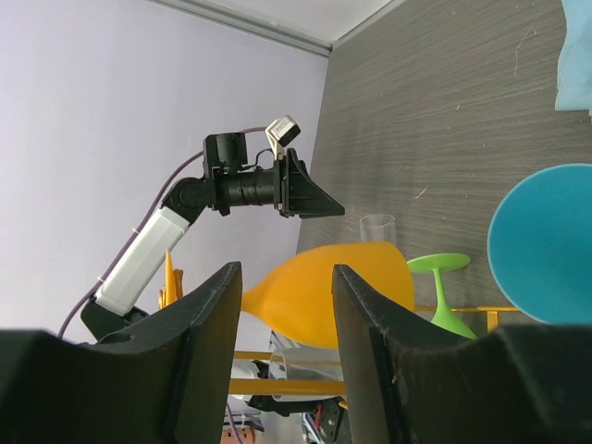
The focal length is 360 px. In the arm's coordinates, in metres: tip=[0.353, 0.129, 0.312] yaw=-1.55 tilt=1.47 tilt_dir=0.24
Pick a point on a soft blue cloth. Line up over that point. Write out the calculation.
Soft blue cloth: at (574, 69)
Where the gripper would land: (513, 302)
Error right in the picture ≈ 0.029 m
Error up in the picture ≈ 0.208 m
Picture right, in the arm's axes = (cos(yaw), sin(yaw)) = (cos(-1.55), sin(-1.55)) = (0.021, -1.000)
Picture up, in the arm's axes = (-sin(yaw), cos(yaw)) = (1.000, 0.021)
Move = error right * picture right + error up * picture up = 0.029 * (0.021, -1.000) + 0.208 * (1.000, 0.021) = (0.209, -0.025) m
New position = tip + move = (0.353, 0.129) + (0.209, -0.025) = (0.562, 0.104) m
Distance to move = sqrt(0.209^2 + (-0.025)^2) = 0.210 m
Already lined up (within 0.02 m)? 0.210 >= 0.02, so no
